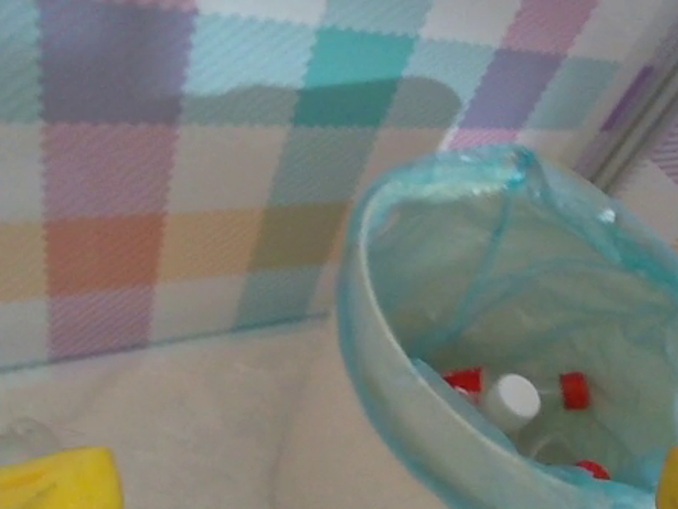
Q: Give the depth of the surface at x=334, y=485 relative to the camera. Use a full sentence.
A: From the viewpoint of this photo, the surface at x=334, y=485 is 0.392 meters away.
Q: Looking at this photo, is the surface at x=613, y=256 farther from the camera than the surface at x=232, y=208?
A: No
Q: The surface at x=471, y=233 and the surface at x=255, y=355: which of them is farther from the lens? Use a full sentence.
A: When the surface at x=471, y=233 and the surface at x=255, y=355 are compared by camera distance, the farther is the surface at x=255, y=355.
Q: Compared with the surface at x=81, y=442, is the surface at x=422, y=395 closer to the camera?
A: Yes
